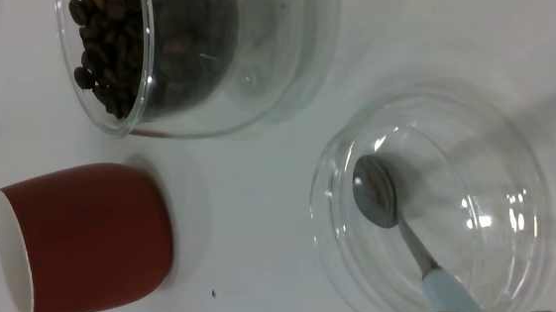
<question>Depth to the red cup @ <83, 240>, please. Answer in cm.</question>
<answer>Depth: 34 cm.</answer>
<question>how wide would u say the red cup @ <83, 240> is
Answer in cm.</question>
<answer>That'd be about 11 cm.</answer>
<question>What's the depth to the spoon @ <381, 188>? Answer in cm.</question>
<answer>I'd say 22 cm.</answer>
